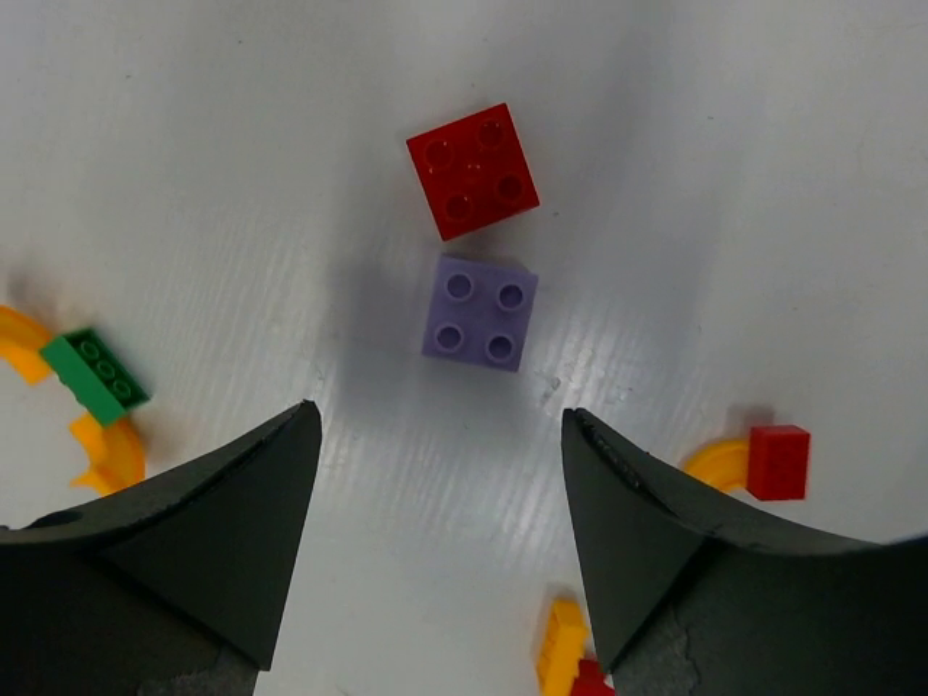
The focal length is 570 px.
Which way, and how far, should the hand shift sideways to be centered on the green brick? Something like 4.3 inches to the left.
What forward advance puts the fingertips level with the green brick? About 0.9 inches, forward only.
